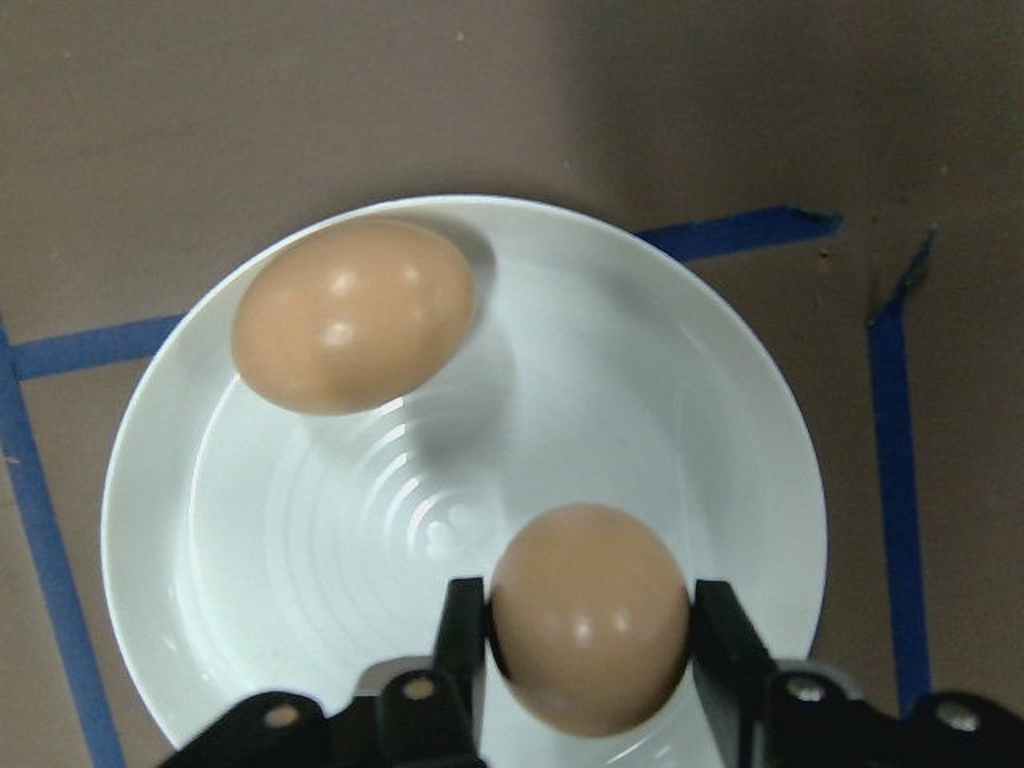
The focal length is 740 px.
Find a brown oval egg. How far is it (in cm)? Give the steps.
Pixel: (591, 615)
Opposite edges: (589, 504), (589, 738)
Size in pixels = 738 - 504 = 234 px
Real size ≈ 4.2 cm
Distance = focal length × real size / size in pixels = 740 × 4.2 / 234 = 13.3 cm
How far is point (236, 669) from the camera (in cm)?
20.4
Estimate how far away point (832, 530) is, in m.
0.207
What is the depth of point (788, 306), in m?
0.197
